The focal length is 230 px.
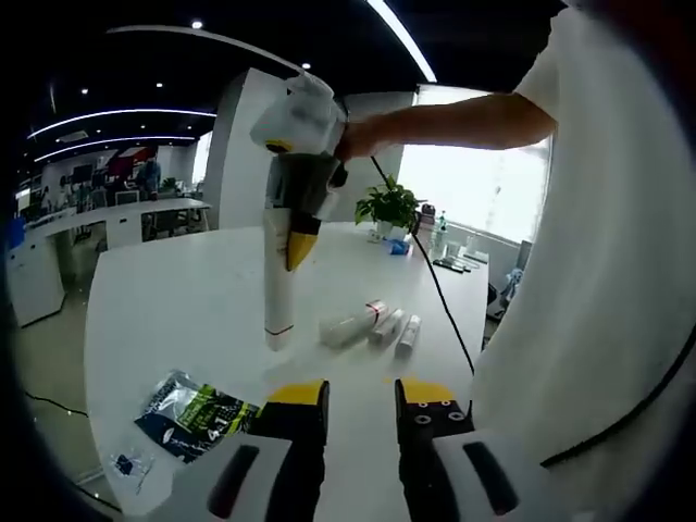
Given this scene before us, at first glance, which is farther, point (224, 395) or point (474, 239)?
point (474, 239)

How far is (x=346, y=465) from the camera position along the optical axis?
0.595 ft

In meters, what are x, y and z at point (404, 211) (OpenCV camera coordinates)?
(0.238, -0.337, 1.160)

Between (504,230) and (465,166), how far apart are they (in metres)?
0.81

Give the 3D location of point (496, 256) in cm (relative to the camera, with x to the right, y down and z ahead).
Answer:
(144.1, -20.5, 209.5)

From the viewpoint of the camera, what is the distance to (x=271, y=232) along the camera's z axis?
228 mm

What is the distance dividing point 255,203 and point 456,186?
2.46 m

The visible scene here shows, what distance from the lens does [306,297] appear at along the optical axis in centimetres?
52.6

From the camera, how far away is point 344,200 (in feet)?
9.65

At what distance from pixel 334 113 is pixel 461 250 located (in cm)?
161.2

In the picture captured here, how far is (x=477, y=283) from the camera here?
88.6 centimetres

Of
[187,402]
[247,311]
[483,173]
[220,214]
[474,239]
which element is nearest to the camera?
[187,402]

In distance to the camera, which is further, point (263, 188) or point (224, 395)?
point (263, 188)

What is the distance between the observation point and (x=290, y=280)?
0.865ft

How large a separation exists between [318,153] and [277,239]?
9.9cm

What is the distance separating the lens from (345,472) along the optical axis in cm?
17.3

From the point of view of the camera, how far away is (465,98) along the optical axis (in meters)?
1.91

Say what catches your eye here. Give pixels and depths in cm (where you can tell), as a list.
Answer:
- trailing black cable (437, 286)
- bench (196, 295): 42.3 cm
- slim white tube (278, 310): 26.5 cm
